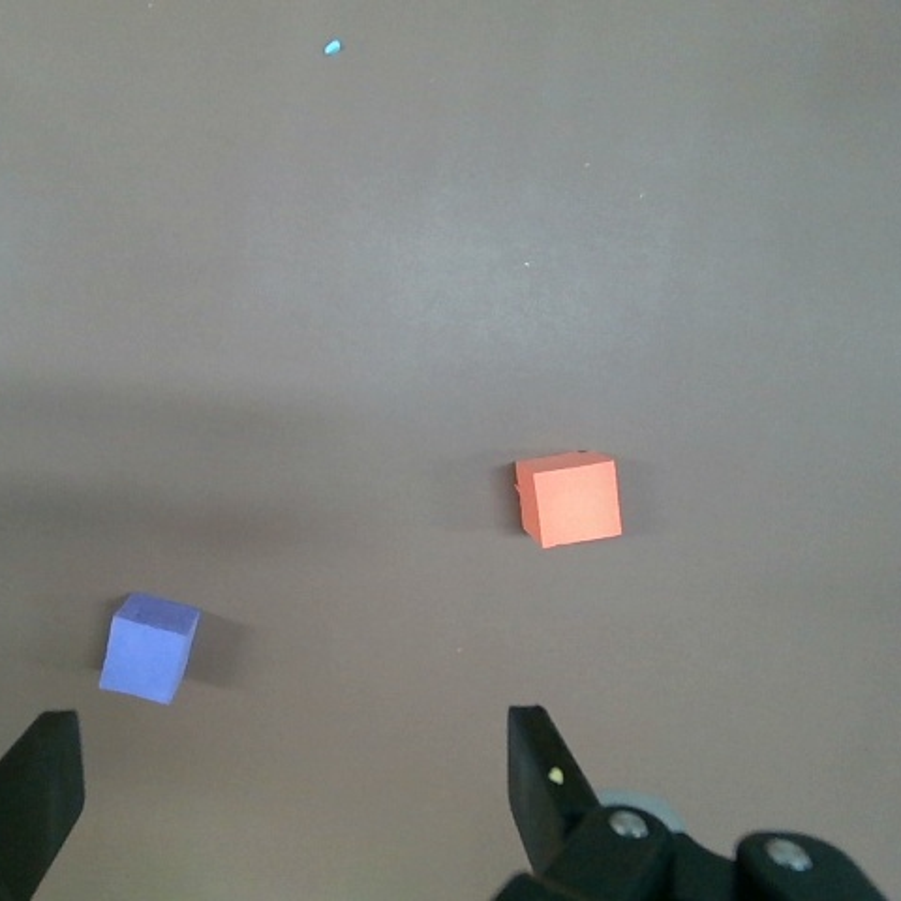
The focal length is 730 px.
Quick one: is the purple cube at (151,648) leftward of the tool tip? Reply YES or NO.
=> YES
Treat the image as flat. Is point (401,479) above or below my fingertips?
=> Point (401,479) appears above the fingertips in the image.
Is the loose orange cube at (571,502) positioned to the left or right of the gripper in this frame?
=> For the loose orange cube at (571,502), it's right.
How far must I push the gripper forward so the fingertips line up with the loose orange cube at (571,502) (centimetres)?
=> 37.8 cm or so.
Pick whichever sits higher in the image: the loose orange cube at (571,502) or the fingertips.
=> In the image, the loose orange cube at (571,502) appears higher than the fingertips.
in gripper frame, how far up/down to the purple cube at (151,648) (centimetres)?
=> Shift 13.9 cm down.
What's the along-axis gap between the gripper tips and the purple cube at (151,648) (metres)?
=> About 0.392 m.
